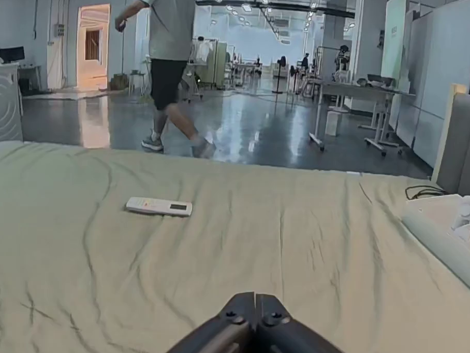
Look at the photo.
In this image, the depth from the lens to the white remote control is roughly 67 cm.
